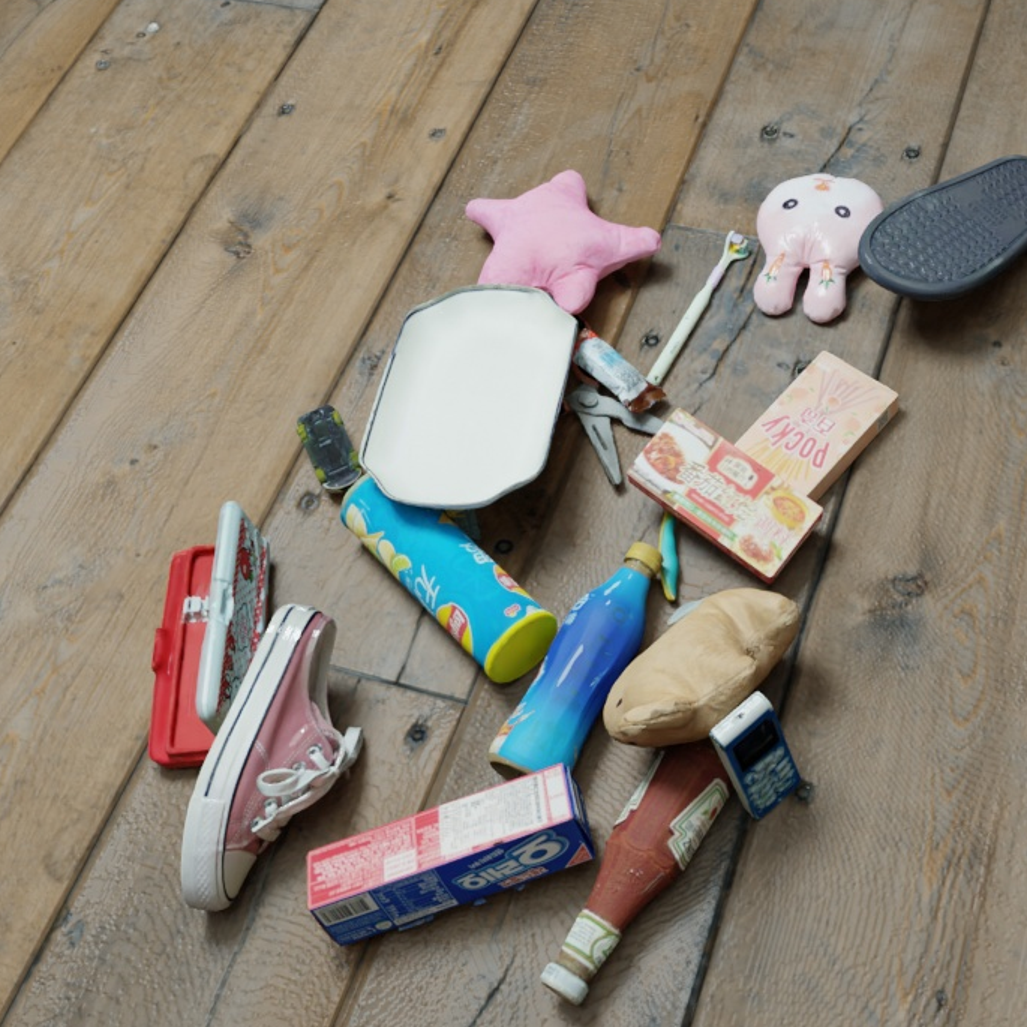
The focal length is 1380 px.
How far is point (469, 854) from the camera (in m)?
0.984
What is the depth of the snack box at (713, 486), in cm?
114.6
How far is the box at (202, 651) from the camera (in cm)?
112.6
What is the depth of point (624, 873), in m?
0.980
